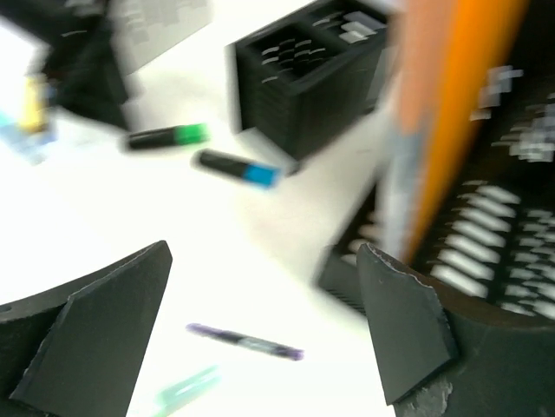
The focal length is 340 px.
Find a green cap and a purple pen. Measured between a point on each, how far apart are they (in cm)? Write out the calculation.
Green cap: pixel (193, 134), depth ≈ 44.0 cm
Purple pen: pixel (253, 343), depth ≈ 32.4 cm
Offset across the image ≈ 24.2 cm
Depth offset = 44.0 - 32.4 = 11.6 cm
Distance = √(offset across the image² + depth offset²) = √(24.2² + 11.6²) = 26.8 cm
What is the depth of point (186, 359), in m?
0.32
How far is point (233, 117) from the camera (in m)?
0.47
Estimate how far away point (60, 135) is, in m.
0.45
